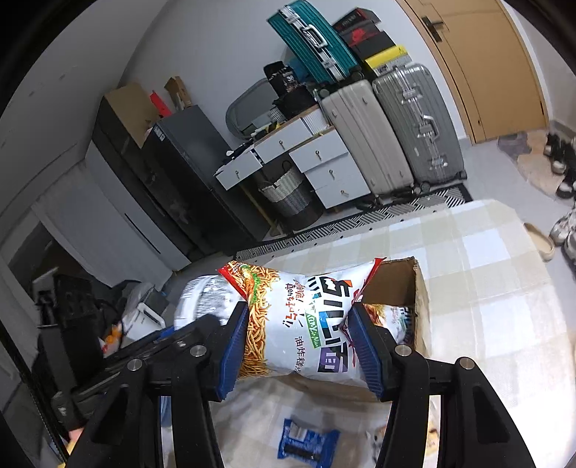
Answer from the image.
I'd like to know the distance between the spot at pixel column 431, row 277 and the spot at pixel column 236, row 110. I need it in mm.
2206 mm

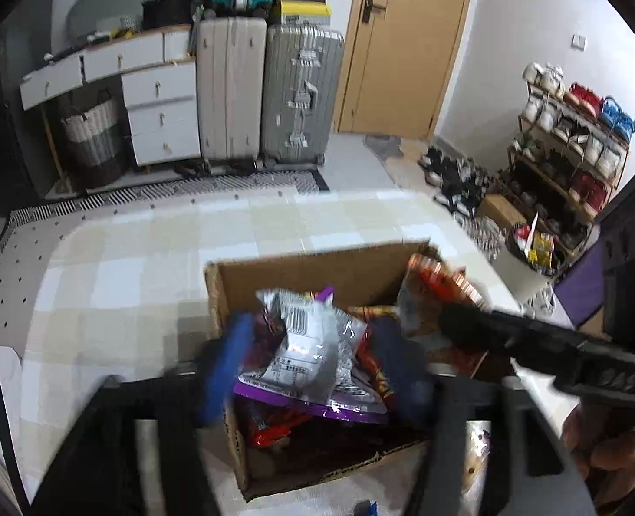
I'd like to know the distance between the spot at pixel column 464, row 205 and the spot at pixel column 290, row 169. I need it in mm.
1171 mm

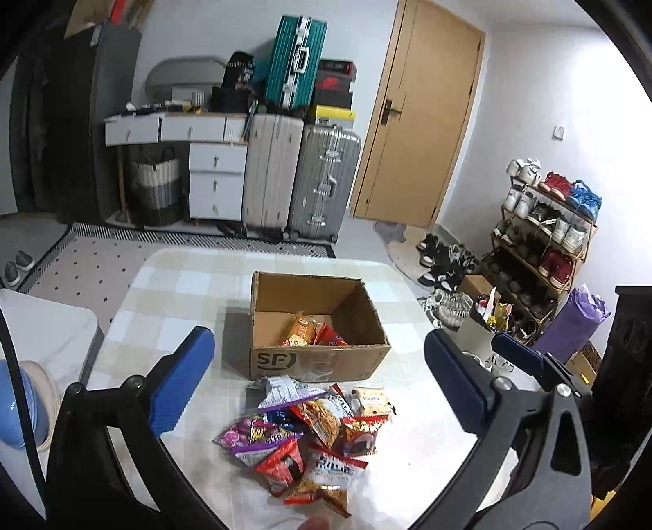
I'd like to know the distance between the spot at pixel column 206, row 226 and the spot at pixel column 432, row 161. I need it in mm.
2368 mm

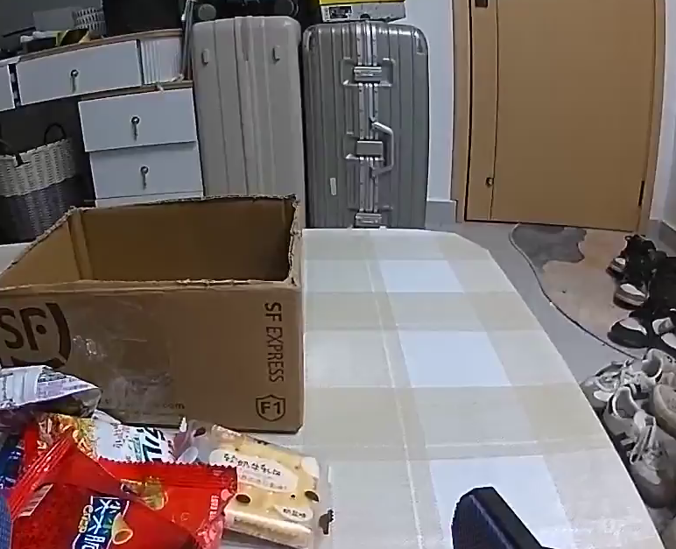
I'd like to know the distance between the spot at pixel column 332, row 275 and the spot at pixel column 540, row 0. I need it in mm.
2214 mm

